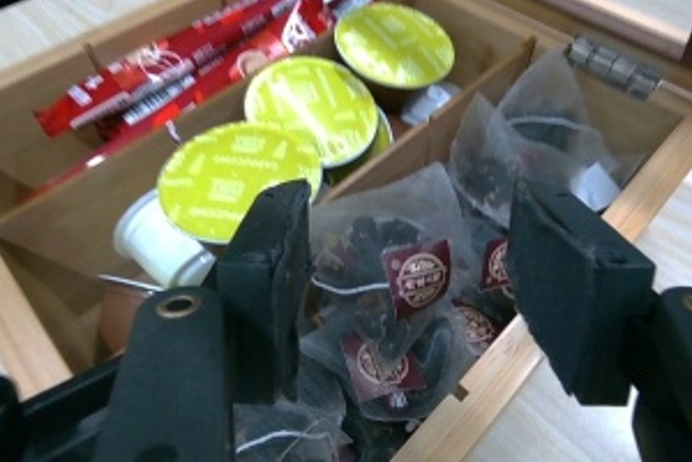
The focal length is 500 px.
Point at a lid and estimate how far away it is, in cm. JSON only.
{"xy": [238, 158], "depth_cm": 16.8}
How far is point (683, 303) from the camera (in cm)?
6.4
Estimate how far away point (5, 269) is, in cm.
15.0
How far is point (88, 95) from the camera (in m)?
0.19
